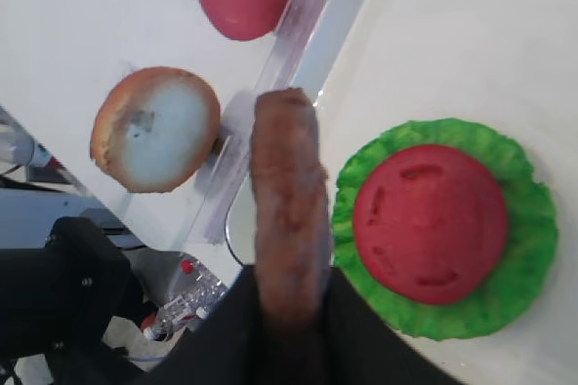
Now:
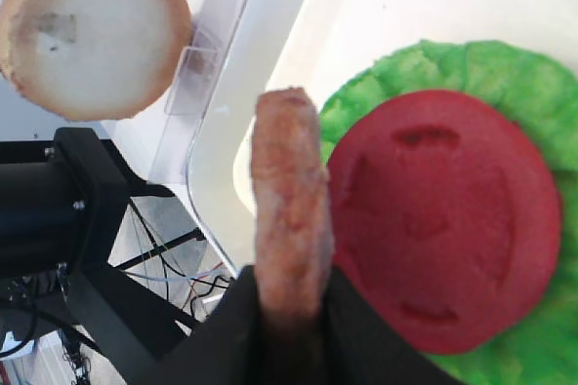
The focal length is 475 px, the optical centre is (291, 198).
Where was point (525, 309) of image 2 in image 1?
[495, 261]
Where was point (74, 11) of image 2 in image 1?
[154, 109]
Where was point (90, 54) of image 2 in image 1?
[156, 140]
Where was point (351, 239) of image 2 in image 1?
[377, 244]
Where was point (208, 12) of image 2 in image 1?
[230, 115]
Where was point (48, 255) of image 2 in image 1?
[49, 334]
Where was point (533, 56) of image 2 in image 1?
[474, 124]
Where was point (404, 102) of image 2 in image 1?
[403, 154]
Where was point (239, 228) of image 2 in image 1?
hidden
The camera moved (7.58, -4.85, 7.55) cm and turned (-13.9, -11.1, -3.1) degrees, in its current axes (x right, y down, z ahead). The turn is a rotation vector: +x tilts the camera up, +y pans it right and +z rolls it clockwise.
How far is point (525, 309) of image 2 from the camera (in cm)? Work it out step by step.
Same point in image 1: (495, 261)
Lens distortion: small
With the camera's turn undone = (495, 261) rotated by (13.9, 11.1, 3.1) degrees = (613, 160)
Disparity in y = 160 − 309 = -149 px
Pixels from centre = 160 − 198 = -38 px
Depth = (focal length × move down − pixels from centre × move ahead) / disparity = (475 × (-4.85) − (-38) × 7.55) / (-149) = (-2303.75 − (-286.9)) / (-149) = -2016.85 / (-149) = 13.5 cm
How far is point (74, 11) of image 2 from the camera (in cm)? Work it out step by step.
Same point in image 1: (154, 109)
Lens distortion: small
With the camera's turn undone = (154, 109) rotated by (13.9, 11.1, 3.1) degrees = (251, -18)
Disparity in x = 251 − 74 = 177 px
Pixels from centre = 251 − 291 = -40 px
Depth = (focal length × move right − pixels from centre × move ahead) / disparity = (475 × 7.58 − (-40) × 7.55) / 177 = (3600.5 − (-302)) / 177 = 3902.5 / 177 = 22.0 cm
